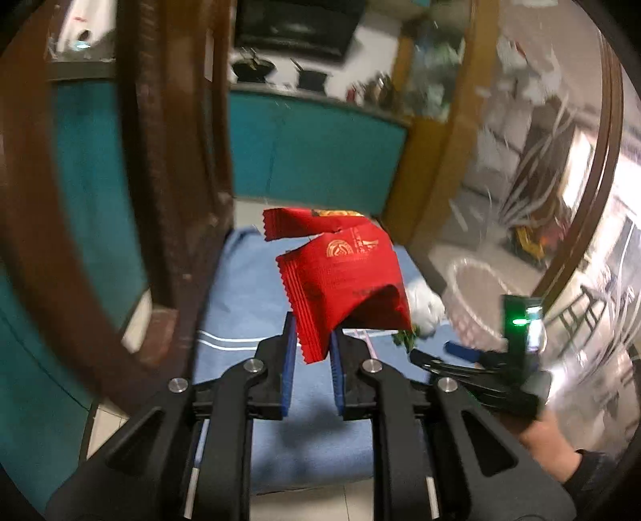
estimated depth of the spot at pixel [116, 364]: 9.9 cm
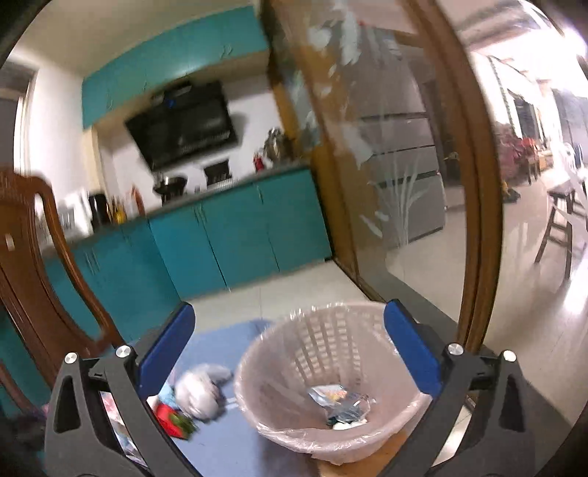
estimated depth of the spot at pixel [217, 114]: 160.2 cm
